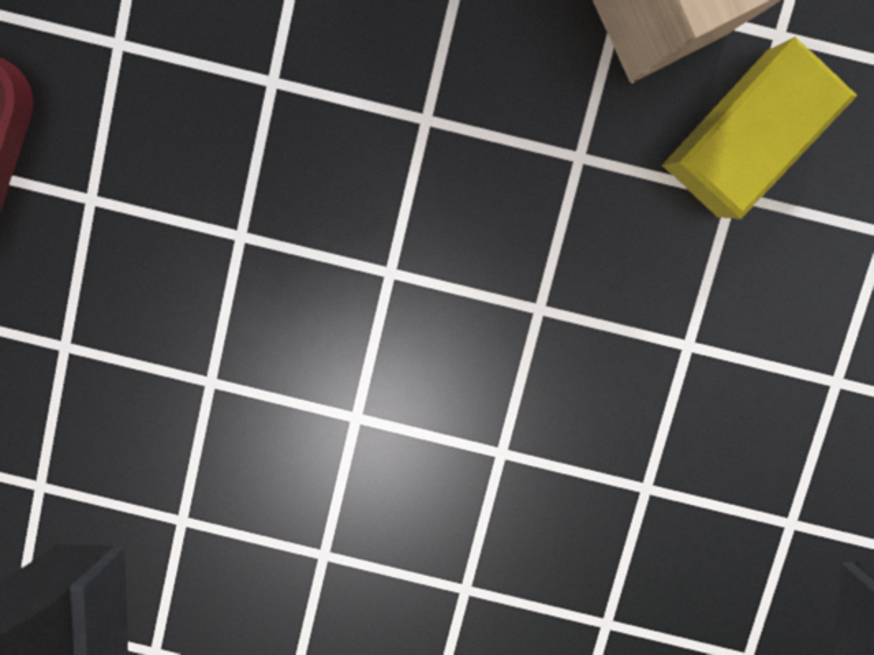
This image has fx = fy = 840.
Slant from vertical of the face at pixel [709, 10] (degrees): 90 deg
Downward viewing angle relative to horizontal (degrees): 81 deg
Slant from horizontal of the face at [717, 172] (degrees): 0 deg
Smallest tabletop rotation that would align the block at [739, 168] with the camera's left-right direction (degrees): 48 deg
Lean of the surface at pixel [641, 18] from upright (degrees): 0 deg
